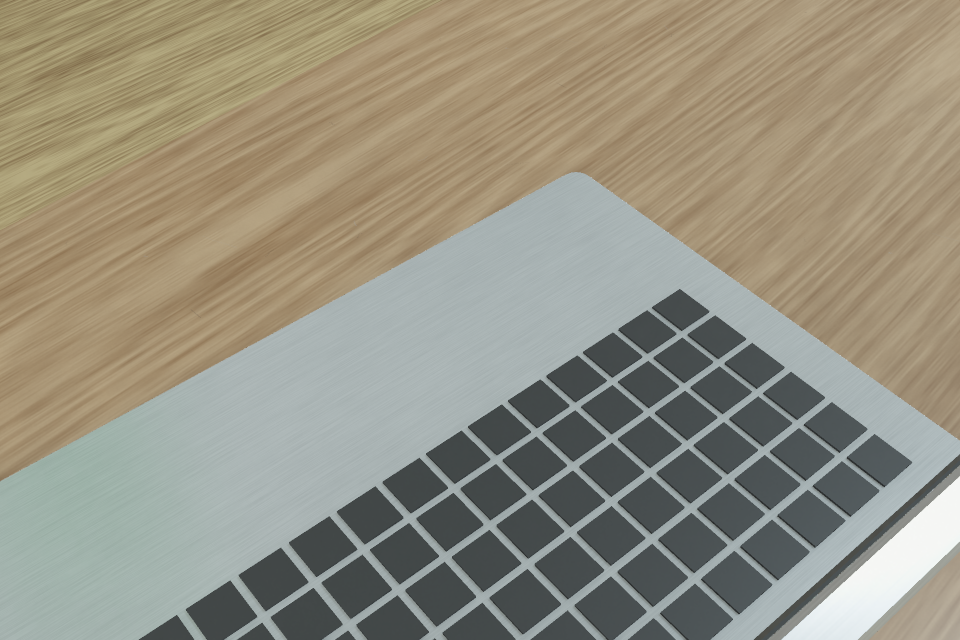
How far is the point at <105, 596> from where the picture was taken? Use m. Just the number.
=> 0.343
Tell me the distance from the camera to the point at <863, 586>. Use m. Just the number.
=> 0.141
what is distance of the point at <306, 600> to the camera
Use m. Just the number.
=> 0.342
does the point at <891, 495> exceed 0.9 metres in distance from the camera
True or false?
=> false
